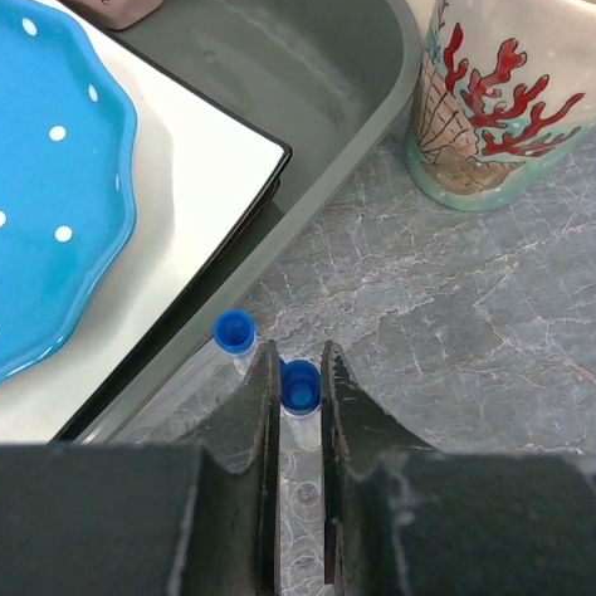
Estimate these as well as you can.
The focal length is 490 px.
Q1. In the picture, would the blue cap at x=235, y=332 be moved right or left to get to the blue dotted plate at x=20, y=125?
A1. left

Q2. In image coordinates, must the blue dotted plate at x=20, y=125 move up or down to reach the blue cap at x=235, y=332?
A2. down

